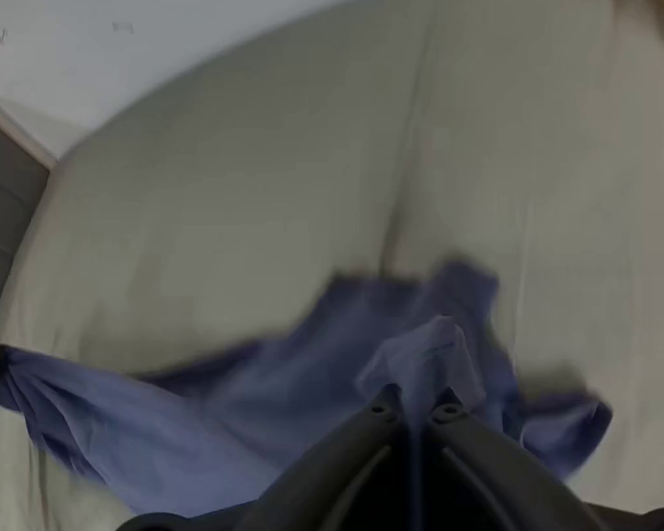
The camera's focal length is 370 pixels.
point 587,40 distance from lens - 10.7 in
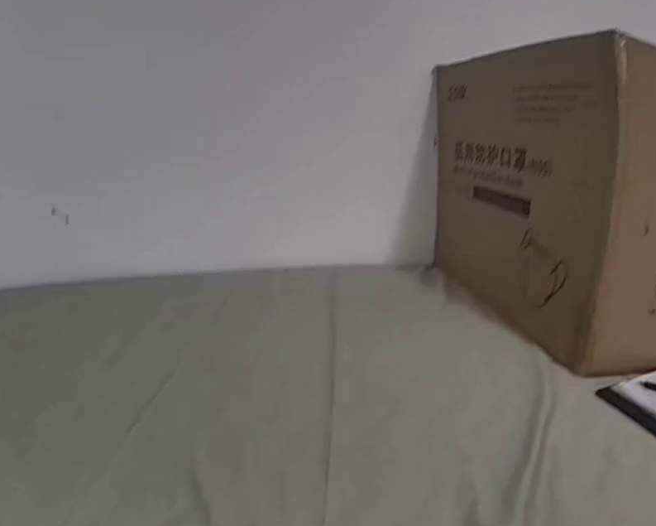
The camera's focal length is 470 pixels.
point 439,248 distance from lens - 47.1 in
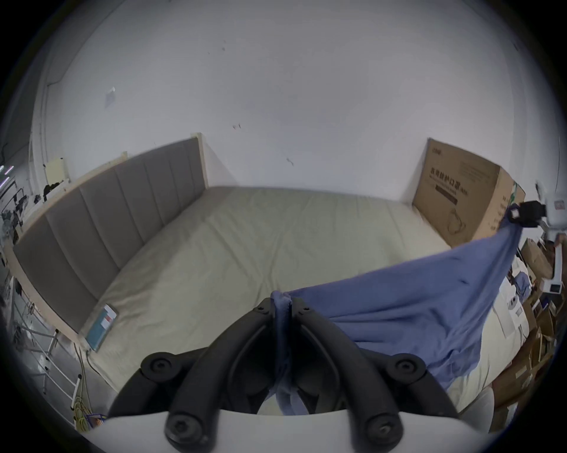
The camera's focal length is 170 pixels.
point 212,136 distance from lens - 36.2 in
